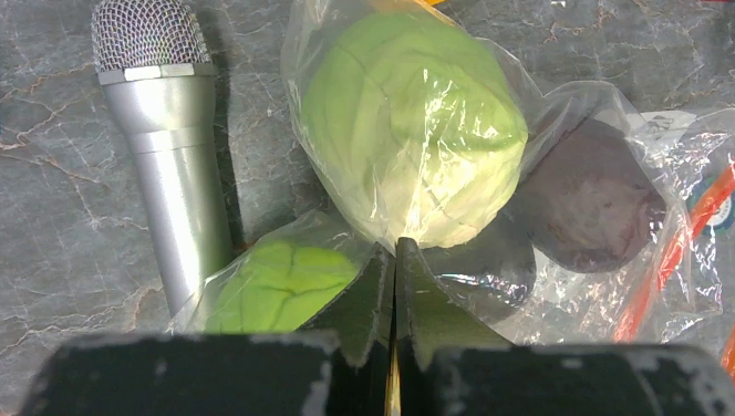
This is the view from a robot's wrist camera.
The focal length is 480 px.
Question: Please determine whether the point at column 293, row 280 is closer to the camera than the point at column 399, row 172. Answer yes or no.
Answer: no

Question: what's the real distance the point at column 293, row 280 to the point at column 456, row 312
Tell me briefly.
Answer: I get 11.4 centimeters.

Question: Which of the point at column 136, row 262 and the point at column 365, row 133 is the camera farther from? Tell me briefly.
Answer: The point at column 136, row 262 is further away.

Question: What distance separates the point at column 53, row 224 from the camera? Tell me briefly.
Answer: I'd estimate 24.0 centimeters.

